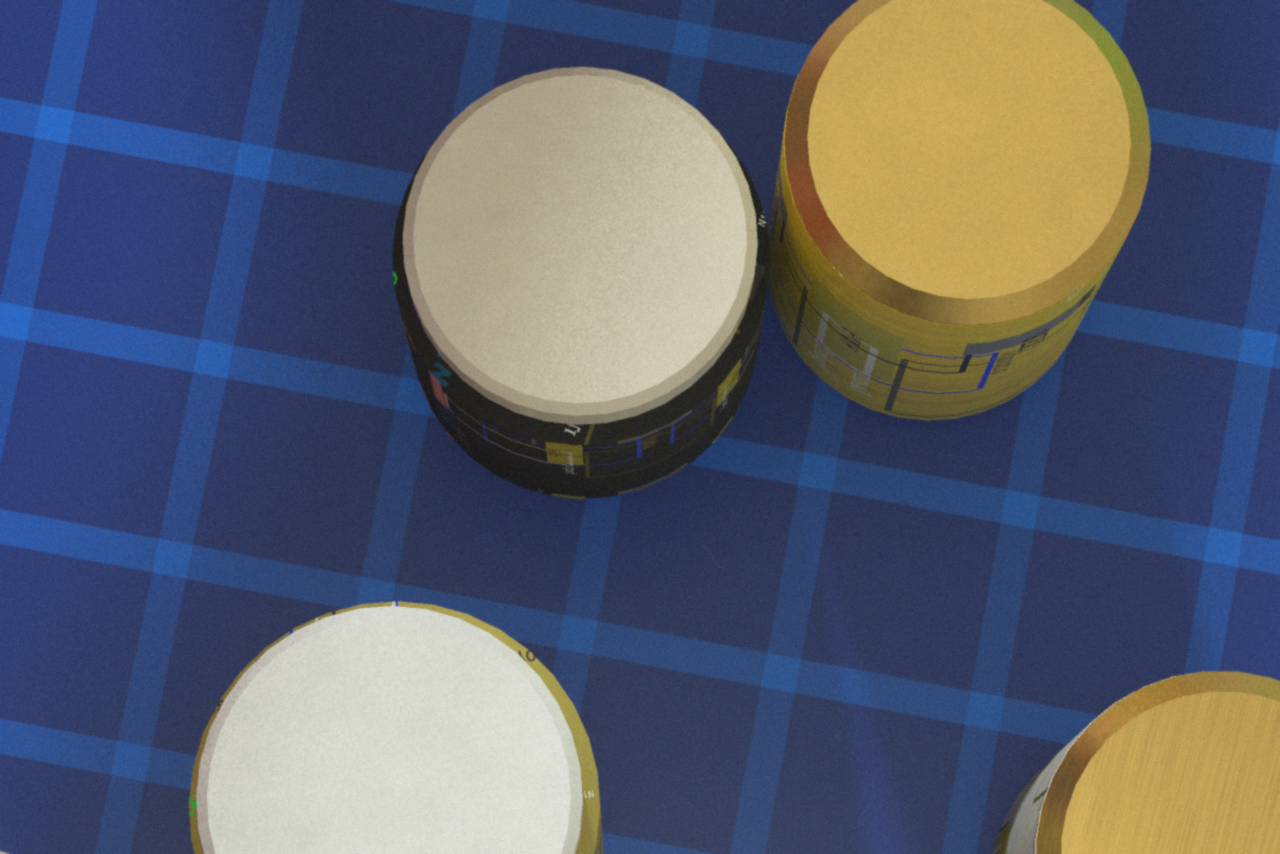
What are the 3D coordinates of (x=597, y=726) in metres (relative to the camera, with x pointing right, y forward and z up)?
(-0.009, 0.971, -0.060)

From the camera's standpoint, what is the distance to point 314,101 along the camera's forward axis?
0.990 metres

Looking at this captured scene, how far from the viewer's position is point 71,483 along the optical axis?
978 millimetres

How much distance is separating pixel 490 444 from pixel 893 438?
0.310 ft

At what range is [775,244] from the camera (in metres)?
0.934

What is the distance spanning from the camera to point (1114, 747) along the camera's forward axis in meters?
0.848

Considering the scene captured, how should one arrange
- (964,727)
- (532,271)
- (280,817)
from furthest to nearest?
(964,727) > (532,271) > (280,817)

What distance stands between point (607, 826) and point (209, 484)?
106 millimetres

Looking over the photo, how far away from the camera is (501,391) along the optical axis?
0.881 metres

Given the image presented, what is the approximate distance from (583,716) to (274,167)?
12.9cm

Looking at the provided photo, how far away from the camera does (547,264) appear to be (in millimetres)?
883

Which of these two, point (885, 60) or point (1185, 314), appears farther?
point (1185, 314)

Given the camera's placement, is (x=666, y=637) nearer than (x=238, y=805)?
No

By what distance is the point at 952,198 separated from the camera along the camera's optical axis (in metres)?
0.863

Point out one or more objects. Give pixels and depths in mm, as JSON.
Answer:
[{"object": "can", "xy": [952, 197], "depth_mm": 863}]

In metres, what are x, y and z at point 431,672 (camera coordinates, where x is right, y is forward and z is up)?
(-0.035, 0.821, -0.042)

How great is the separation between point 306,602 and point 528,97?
5.43 inches

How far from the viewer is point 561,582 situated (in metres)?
0.975
